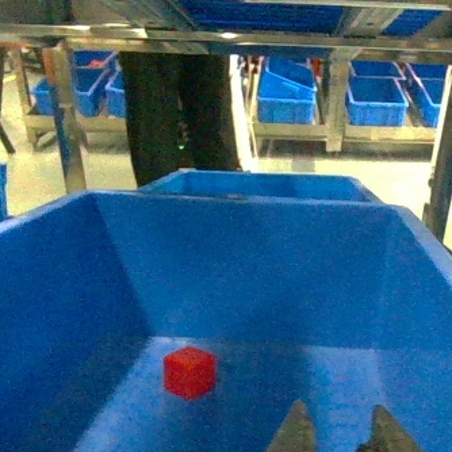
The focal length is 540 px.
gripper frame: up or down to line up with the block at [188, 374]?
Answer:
Down.
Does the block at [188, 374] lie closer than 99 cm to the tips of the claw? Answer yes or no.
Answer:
Yes.
